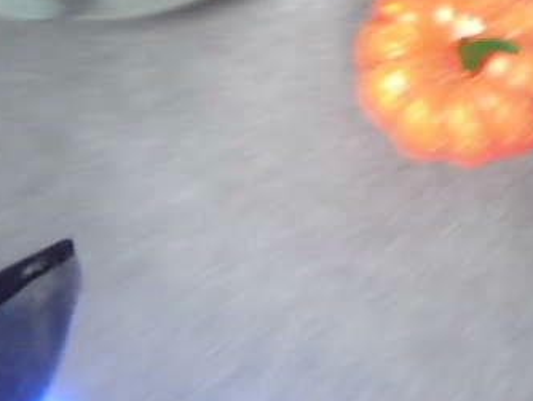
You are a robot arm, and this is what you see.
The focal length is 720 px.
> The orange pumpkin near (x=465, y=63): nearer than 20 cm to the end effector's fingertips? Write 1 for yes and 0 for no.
1
